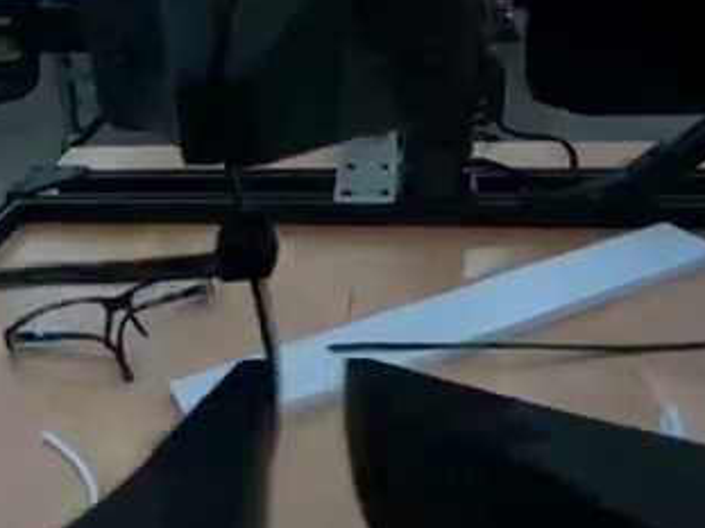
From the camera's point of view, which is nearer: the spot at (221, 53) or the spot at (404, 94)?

The spot at (221, 53).

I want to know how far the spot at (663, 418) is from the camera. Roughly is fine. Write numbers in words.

Forty-two centimetres.

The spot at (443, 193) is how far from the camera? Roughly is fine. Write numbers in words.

Sixty-two centimetres.

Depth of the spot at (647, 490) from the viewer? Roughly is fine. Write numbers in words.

Six centimetres.

